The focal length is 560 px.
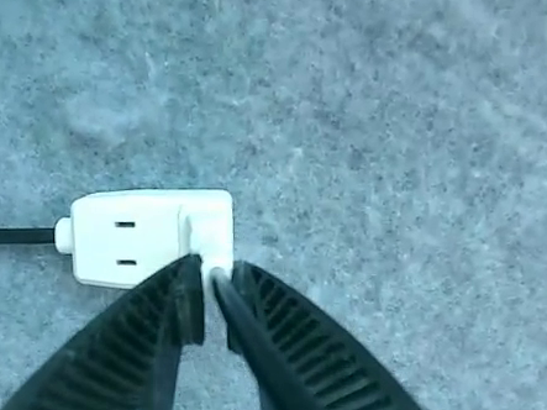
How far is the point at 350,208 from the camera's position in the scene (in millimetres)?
187

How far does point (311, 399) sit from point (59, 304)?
13.3 centimetres

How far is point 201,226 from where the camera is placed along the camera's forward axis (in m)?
0.17

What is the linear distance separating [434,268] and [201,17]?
11.3 centimetres

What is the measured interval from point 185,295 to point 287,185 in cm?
7.7

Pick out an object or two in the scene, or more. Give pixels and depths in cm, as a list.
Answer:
- white two-prong plug (208, 219): 16.8 cm
- grey carpet (442, 63): 18.0 cm
- white outlet socket (127, 236): 17.0 cm

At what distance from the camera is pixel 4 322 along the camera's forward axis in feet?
0.64

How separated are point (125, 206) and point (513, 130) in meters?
0.13

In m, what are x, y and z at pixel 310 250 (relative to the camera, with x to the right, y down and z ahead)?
(0.012, 0.015, 0.189)

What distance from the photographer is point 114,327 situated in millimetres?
102

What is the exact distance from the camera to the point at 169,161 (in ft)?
0.61

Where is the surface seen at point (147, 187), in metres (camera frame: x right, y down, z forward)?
(-0.043, -0.006, 0.187)

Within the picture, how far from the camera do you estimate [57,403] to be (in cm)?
8.4

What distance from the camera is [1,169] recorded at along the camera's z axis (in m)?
0.19

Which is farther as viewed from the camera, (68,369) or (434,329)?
(434,329)

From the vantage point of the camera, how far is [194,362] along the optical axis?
195mm

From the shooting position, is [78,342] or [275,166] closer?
[78,342]
